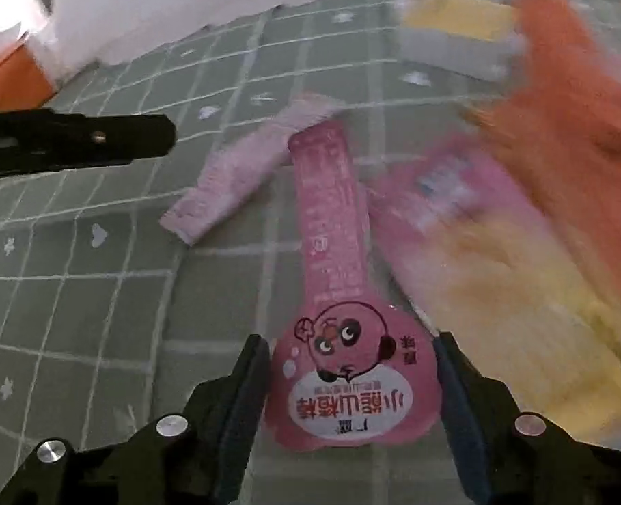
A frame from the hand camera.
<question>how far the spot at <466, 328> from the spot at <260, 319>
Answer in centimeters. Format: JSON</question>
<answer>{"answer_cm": 8.3}</answer>
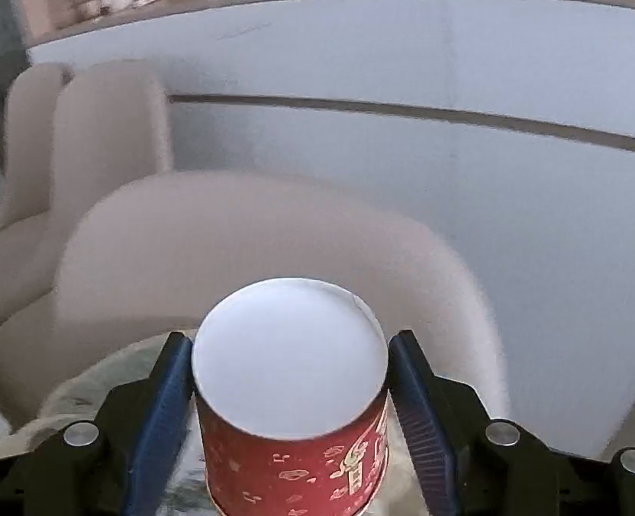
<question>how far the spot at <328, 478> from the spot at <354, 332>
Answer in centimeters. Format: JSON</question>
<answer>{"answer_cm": 4.1}</answer>
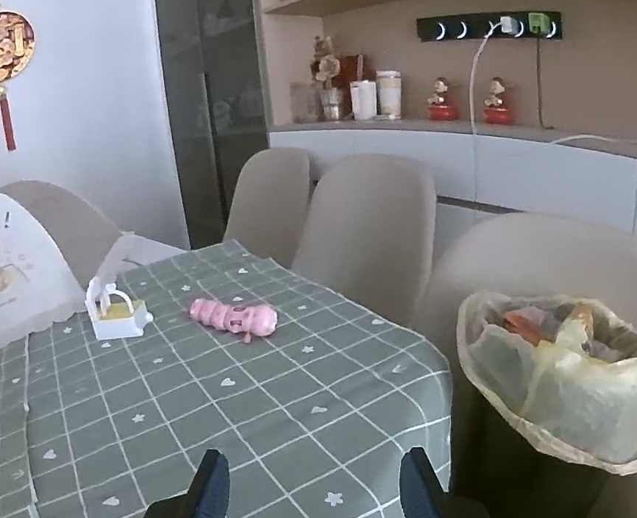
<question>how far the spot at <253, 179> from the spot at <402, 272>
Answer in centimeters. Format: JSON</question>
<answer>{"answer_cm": 75.4}</answer>
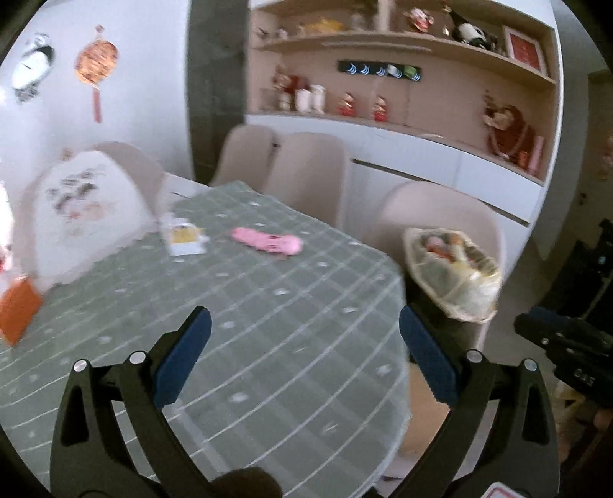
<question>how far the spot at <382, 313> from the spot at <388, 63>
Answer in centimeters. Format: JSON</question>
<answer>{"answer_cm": 128.8}</answer>
